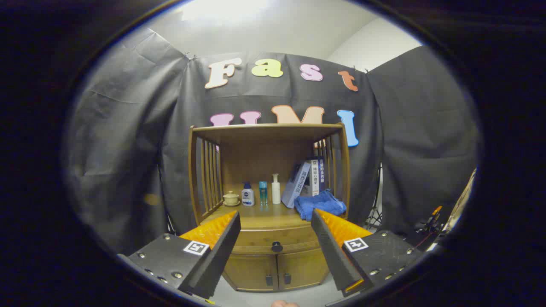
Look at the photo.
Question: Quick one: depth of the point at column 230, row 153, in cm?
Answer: 76.4 cm.

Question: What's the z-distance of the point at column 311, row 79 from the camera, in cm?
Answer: 89.8 cm.

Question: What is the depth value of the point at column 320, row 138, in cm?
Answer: 67.4 cm.

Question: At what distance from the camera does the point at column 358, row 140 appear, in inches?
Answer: 35.9 in.

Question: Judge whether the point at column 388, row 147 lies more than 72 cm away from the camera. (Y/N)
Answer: Y.

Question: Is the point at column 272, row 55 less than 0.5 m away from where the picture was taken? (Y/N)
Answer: N.

